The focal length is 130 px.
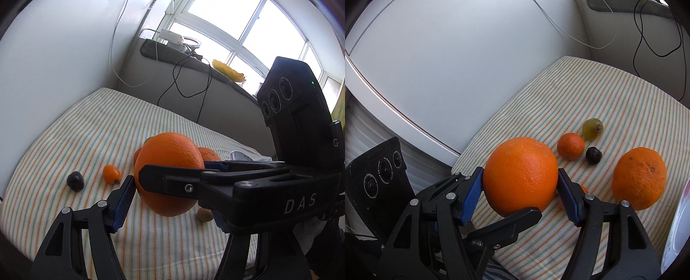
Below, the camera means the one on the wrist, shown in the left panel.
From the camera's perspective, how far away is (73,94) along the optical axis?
0.236 m

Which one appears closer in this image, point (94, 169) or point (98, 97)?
point (94, 169)

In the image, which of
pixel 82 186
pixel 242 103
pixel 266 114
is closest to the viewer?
pixel 266 114

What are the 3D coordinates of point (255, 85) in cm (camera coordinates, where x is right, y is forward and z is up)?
(98.0, 117.8, 66.7)

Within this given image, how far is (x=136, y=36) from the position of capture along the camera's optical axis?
41.8cm

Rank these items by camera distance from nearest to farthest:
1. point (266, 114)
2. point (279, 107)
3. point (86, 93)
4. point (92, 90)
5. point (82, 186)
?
1. point (279, 107)
2. point (266, 114)
3. point (82, 186)
4. point (86, 93)
5. point (92, 90)

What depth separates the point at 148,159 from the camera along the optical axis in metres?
0.101

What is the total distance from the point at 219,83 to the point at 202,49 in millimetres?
854

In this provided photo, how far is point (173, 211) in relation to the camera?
94 millimetres

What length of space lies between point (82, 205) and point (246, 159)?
418 mm

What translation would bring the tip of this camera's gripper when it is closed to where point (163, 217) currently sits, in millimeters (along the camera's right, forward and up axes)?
(-9, 34, -70)

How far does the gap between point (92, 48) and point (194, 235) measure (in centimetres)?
42.4

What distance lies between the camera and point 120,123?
0.276m

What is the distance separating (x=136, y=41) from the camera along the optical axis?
0.430 m

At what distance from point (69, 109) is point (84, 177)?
0.183 metres

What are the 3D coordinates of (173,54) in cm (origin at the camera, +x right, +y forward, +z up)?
(1.7, 46.5, 37.6)

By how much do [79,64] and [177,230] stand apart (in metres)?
0.364

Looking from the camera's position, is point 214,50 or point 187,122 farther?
point 214,50

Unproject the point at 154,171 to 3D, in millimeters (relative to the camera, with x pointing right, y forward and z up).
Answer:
(-10, 85, -19)

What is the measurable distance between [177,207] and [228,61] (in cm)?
146.8

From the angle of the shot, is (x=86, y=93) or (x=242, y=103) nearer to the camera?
(x=86, y=93)

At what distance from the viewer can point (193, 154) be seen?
10.1 centimetres

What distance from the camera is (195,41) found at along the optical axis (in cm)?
77.3

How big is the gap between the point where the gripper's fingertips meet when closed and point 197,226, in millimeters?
109

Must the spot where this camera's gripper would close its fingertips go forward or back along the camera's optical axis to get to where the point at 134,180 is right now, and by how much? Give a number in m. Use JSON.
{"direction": "back", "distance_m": 0.024}

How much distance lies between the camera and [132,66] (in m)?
0.495

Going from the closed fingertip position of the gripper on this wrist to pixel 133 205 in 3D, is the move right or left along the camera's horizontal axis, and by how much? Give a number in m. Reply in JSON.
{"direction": "left", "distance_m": 0.049}
